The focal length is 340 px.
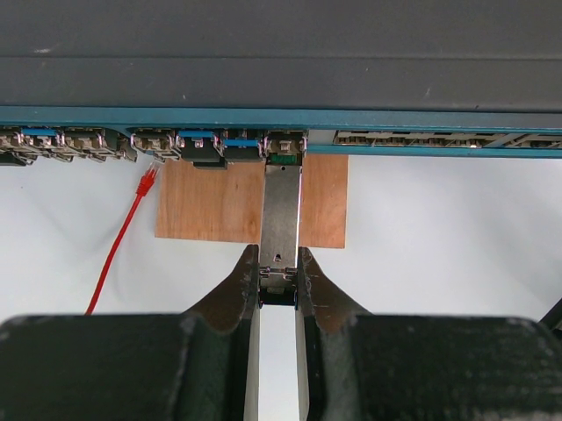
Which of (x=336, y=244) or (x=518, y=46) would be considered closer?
(x=518, y=46)

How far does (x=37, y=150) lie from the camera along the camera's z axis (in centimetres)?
12.0

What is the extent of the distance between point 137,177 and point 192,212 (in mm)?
84

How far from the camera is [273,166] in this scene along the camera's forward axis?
0.126m

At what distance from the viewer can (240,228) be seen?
39.5cm

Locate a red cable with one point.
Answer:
(123, 231)

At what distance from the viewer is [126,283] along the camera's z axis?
0.396m

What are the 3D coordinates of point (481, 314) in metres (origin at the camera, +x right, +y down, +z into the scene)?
(0.233, 0.119, 0.400)

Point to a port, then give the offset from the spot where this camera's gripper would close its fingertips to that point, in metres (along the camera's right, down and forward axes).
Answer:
[284, 145], offset (0.002, -0.040, -0.038)

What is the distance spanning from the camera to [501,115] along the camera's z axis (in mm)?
100

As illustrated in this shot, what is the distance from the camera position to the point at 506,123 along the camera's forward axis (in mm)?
100

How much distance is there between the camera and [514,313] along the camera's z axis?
1.315ft

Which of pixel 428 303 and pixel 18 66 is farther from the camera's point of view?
pixel 428 303

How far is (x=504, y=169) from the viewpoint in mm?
418

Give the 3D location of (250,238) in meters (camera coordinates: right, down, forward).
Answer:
(-0.038, 0.029, 0.394)

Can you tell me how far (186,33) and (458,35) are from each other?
0.082 m

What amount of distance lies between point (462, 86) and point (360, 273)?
0.324m

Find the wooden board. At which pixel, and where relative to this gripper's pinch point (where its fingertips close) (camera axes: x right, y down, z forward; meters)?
[219, 202], offset (-0.072, -0.030, 0.247)

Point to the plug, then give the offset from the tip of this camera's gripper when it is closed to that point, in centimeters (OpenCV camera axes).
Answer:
[281, 210], offset (0.1, -1.9, -2.6)

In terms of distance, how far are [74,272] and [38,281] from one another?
4.3 centimetres
